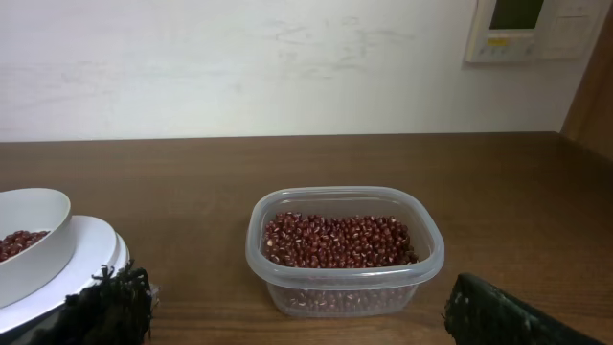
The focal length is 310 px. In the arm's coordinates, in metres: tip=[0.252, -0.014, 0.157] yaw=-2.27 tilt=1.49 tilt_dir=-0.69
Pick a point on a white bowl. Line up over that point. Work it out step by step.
White bowl: at (34, 207)
Going straight down, the gripper lands: below the picture
Error right in the picture ≈ -0.268 m
Error up in the picture ≈ 0.177 m
Picture right, in the arm's axes = (cos(yaw), sin(yaw)) = (cos(-2.27), sin(-2.27)) = (-0.644, -0.765)
Picture up, in the arm's axes = (-sin(yaw), cos(yaw)) = (0.765, -0.644)
Move = error right × picture right + error up × picture up = -0.268 × (-0.644, -0.765) + 0.177 × (0.765, -0.644) = (0.308, 0.091) m
New position = tip + move = (0.252, -0.014) + (0.308, 0.091) = (0.560, 0.077) m
Length of the move = √(0.308² + 0.091²) = 0.321 m
Lined up before the move (within 0.02 m)? 0.321 ≥ 0.02, so no
